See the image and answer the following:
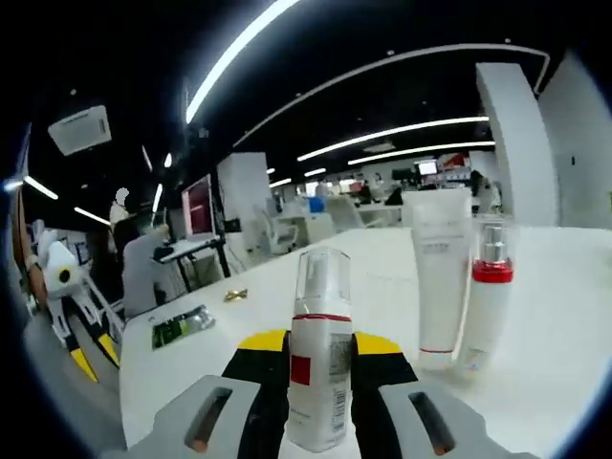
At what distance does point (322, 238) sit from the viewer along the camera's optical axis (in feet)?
9.462

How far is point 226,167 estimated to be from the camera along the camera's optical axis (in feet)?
14.010

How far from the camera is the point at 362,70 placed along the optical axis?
6.283ft

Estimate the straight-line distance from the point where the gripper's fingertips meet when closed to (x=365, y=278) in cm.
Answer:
35.3

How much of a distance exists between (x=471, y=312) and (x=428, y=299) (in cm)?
4.2

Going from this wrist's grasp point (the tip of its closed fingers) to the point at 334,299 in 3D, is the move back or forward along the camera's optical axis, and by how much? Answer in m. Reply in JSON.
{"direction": "back", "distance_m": 0.030}

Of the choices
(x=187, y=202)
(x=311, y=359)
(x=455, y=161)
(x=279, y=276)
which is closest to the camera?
(x=311, y=359)

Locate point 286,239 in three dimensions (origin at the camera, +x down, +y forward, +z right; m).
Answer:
(-0.001, 3.039, -0.481)

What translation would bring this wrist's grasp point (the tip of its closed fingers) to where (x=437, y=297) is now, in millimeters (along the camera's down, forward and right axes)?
(-6, 19, 90)

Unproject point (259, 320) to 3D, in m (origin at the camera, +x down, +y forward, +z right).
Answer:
(0.151, 0.345, -0.109)

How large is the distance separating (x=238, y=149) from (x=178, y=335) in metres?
4.996

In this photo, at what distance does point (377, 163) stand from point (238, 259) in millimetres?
4334

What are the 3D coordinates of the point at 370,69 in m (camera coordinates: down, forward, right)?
(-2.277, 1.922, 0.697)

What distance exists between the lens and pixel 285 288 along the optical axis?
0.484 metres

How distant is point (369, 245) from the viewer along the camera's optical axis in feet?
2.495

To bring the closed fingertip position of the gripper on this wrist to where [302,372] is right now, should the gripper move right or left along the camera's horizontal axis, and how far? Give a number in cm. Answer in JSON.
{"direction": "left", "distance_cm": 1.9}

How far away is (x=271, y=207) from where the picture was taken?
3.780 metres

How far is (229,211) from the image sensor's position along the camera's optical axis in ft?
14.389

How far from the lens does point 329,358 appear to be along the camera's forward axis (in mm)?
89

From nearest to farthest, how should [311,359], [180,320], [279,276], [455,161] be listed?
[311,359], [180,320], [279,276], [455,161]

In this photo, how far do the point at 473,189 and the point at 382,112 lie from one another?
91.37 inches

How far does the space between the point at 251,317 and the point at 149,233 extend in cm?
123.9

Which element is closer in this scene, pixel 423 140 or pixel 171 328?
pixel 171 328

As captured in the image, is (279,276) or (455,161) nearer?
(279,276)

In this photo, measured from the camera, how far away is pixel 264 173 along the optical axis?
4612 millimetres

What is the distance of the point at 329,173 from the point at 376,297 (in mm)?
5209

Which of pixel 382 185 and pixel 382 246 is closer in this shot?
pixel 382 246
